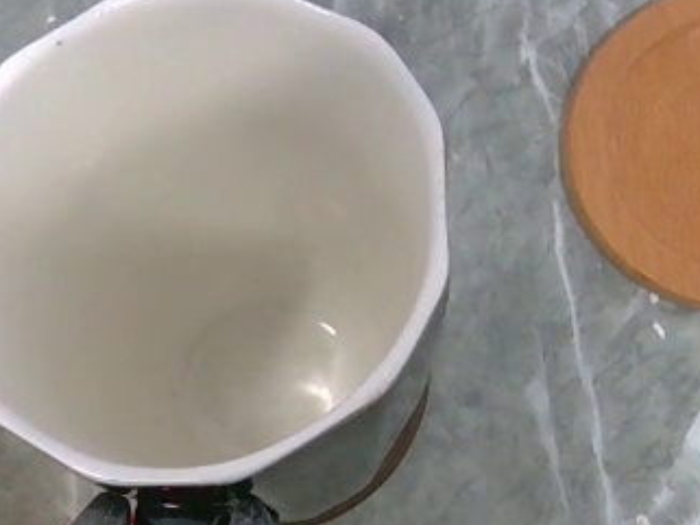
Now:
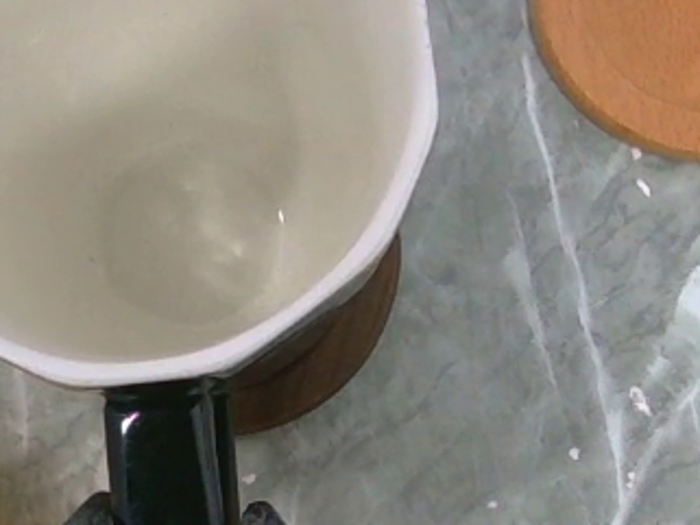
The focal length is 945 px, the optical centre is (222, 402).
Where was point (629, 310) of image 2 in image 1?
[639, 443]
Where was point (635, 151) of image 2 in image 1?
[653, 296]
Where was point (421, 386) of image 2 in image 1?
[442, 500]
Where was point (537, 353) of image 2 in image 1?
[551, 477]
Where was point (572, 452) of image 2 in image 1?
out of view
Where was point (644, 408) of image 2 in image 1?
out of view
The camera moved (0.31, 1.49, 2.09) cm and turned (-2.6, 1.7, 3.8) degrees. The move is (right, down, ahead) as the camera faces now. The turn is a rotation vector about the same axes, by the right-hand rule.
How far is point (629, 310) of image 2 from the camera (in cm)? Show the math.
Match in image 1: (639, 443)
Lens distortion: small
Corrected for the turn = (639, 443) rotated by (2.6, -1.7, -3.8) degrees = (606, 373)
Shift in y = 373 − 310 = 63 px
Pixels from centre = 373 − 402 = -29 px
Depth = (focal length × move down − pixels from centre × move ahead) / shift = (945 × 1.49 − (-29) × 2.09) / 63 = (1408.05 − (-60.61)) / 63 = 1468.66 / 63 = 23.3 cm
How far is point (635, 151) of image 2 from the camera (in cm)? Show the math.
Match in image 1: (653, 296)
Lens distortion: small
Corrected for the turn = (653, 296) rotated by (2.6, -1.7, -3.8) degrees = (613, 227)
Shift in y = 227 − 151 = 76 px
Pixels from centre = 227 − 402 = -175 px
Depth = (focal length × move down − pixels from centre × move ahead) / shift = (945 × 1.49 − (-175) × 2.09) / 76 = (1408.05 − (-365.75)) / 76 = 1773.8 / 76 = 23.3 cm
